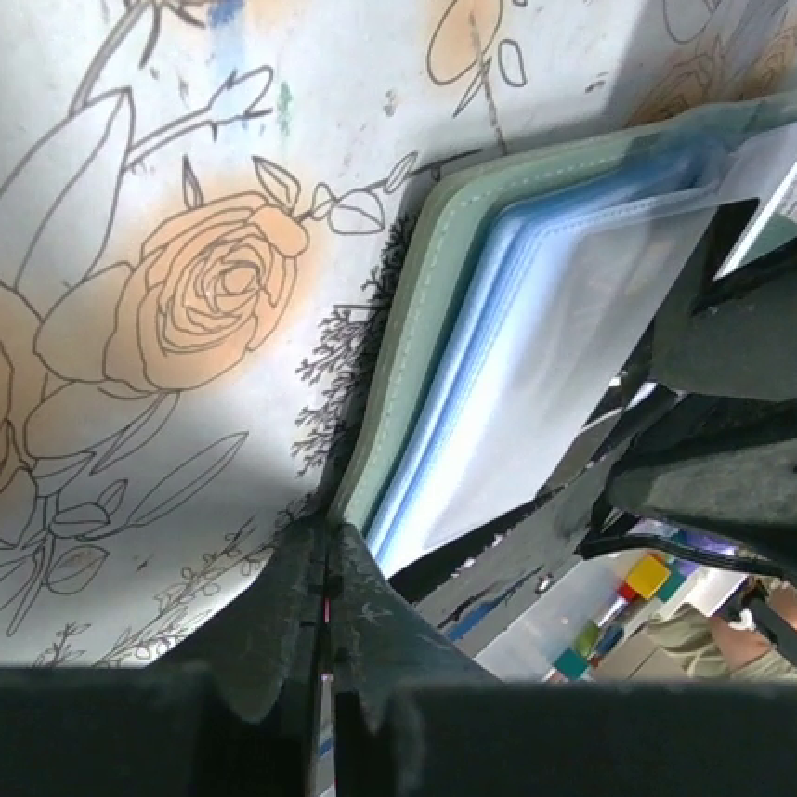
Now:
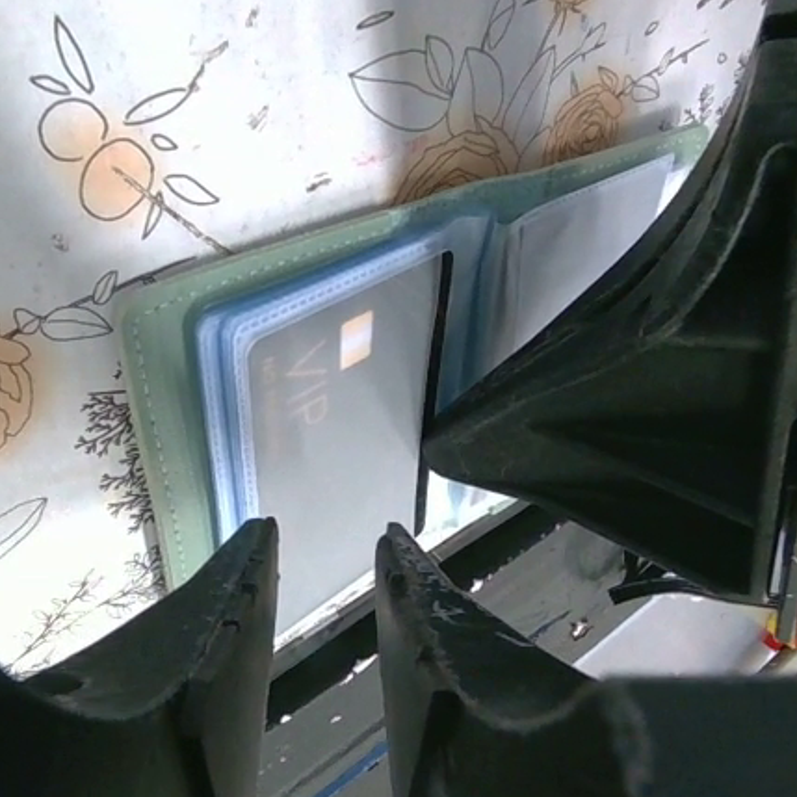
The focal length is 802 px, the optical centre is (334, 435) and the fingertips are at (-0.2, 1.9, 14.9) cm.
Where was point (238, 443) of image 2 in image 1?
[468, 377]
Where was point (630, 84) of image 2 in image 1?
out of view
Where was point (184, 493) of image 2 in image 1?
[389, 436]
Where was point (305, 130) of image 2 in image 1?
[616, 16]
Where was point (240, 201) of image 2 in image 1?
[538, 90]
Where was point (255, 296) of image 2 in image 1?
[548, 202]
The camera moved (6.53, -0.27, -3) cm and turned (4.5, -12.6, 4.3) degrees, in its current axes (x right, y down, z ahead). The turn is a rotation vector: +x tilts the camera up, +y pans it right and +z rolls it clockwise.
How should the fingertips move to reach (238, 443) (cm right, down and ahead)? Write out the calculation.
Match in image 1: (468, 377)
Lens distortion: small
Corrected for the turn = (468, 377) rotated by (-4.5, 12.6, -4.3) degrees = (656, 421)
Parallax in x = 656 - 238 = 418 px
Pixels from centre = 656 - 334 = 322 px
Depth = (focal length * move right - pixels from centre * move ahead) / parallax = (802 * 6.53 - 322 * (-3)) / 418 = (5237.06 - (-966)) / 418 = 6203.06 / 418 = 14.8 cm
Right of the camera = (x - centre x) * depth / focal length = (238 - 334) * 14.8 / 802 = -1.8 cm
Down from the camera = (y - centre y) * depth / focal length = (443 - 435) * 14.8 / 802 = 0.1 cm
Offset = (right, down, depth) - fingertips = (-1.8, 0.1, 14.8) - (-0.2, 1.9, 14.9) = (-1.6, -1.8, -0.1) cm
Between the fingers? maybe
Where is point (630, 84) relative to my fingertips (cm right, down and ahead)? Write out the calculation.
Match in image 1: out of view, so can't triangulate
Depth ~ 18.5 cm
Right of the camera = (x - centre x) * depth / focal length = (630 - 334) * 18.5 / 802 = 6.8 cm
Down from the camera = (y - centre y) * depth / focal length = (84 - 435) * 18.5 / 802 = -8.1 cm
Offset = (right, down, depth) - fingertips = (6.8, -8.1, 18.5) - (-0.2, 1.9, 14.9) = (7.0, -10.0, 3.6) cm
Between the fingers? no
